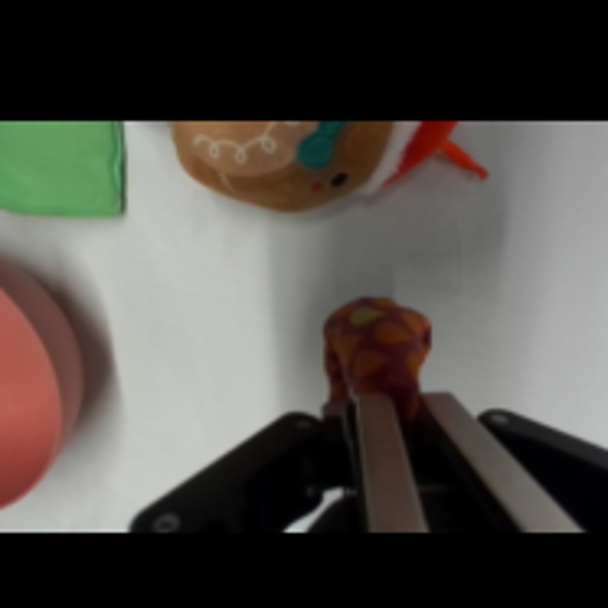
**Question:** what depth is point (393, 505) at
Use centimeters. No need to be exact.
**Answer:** I'd say 7 cm.

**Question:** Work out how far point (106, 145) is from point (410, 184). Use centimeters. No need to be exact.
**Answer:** They're about 17 cm apart.

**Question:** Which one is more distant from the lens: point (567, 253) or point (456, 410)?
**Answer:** Probably point (567, 253).

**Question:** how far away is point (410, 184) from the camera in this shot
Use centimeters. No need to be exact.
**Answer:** Looks like 23 cm.

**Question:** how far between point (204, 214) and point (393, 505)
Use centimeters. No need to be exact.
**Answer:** About 20 cm.

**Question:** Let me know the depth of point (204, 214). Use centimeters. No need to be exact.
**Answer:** The camera is 24 cm from point (204, 214).

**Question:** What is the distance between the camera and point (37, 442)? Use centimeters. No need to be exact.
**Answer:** 25 cm.

